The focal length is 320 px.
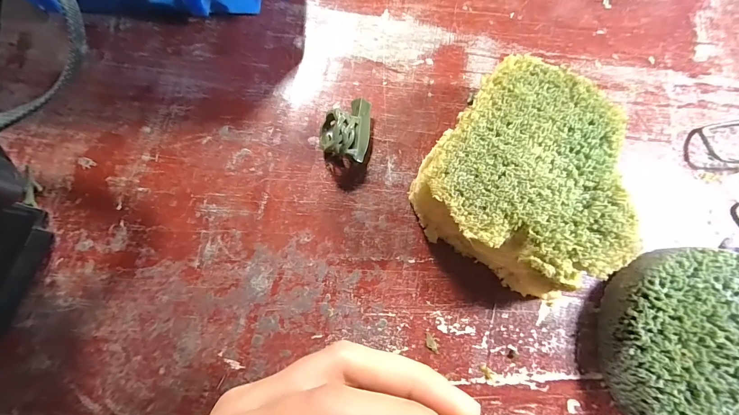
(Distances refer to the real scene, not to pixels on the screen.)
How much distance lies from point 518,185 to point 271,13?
0.644 ft

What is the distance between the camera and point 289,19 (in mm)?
220

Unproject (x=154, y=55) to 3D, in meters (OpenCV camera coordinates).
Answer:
(-0.139, -0.099, 0.210)

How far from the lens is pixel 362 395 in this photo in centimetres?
9.7

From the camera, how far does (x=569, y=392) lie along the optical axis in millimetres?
167

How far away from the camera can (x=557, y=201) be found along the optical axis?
15.0cm

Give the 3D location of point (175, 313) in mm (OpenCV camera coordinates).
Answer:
(-103, 56, 172)

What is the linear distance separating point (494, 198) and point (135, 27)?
251mm

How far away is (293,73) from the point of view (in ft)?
0.692

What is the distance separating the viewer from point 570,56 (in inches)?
8.55

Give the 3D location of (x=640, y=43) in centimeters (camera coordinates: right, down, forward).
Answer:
(18.3, -11.1, 22.0)

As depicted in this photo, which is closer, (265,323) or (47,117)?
(265,323)

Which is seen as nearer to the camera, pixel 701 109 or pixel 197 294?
pixel 197 294

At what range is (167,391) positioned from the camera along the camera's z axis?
0.162 m

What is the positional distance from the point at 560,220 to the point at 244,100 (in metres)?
0.190

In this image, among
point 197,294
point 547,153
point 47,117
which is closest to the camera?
point 547,153

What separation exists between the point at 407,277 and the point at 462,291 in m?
0.031

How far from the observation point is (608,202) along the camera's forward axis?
149mm

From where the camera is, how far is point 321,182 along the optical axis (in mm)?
192

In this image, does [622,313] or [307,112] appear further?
[307,112]

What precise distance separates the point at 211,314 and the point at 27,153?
15.0 centimetres

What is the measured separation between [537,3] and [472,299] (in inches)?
8.20

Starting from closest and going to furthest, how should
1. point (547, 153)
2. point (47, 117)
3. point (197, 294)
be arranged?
point (547, 153), point (197, 294), point (47, 117)
